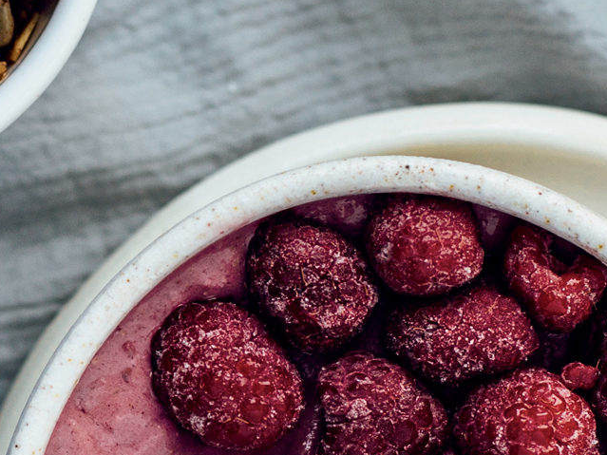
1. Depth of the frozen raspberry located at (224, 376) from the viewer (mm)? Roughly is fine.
roughly 401 millimetres
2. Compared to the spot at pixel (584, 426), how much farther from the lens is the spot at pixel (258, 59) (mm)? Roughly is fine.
roughly 65 millimetres
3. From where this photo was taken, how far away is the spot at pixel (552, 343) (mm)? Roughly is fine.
roughly 419 millimetres
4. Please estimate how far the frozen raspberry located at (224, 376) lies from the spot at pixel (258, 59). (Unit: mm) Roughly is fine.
roughly 88 millimetres
